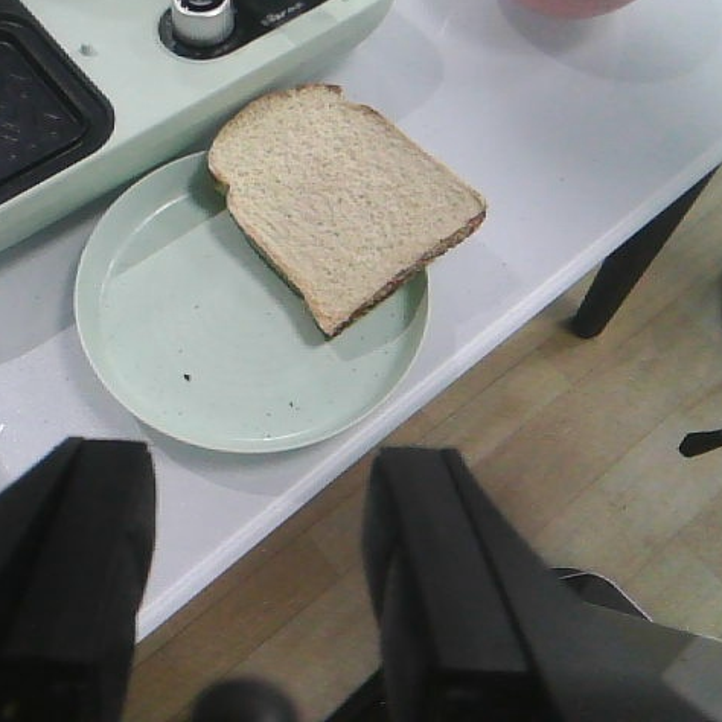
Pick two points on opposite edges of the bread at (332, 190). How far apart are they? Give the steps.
Actual size ~ 10.6 cm
Edge pixels: (259, 250), (403, 133)
Apparent size = sqrt((403 - 259)**2 + (250 - 133)**2) = 186 px
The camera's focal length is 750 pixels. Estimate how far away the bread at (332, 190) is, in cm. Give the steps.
Distance from the camera = focal length * actual size / apparent size = 750 * 10.6 / 186 = 42.7 cm
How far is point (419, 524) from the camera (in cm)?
9.2
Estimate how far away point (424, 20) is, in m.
0.513
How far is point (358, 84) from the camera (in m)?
0.488
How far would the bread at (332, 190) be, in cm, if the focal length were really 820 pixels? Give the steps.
Distance from the camera = focal length * actual size / apparent size = 820 * 10.6 / 186 = 46.7 cm
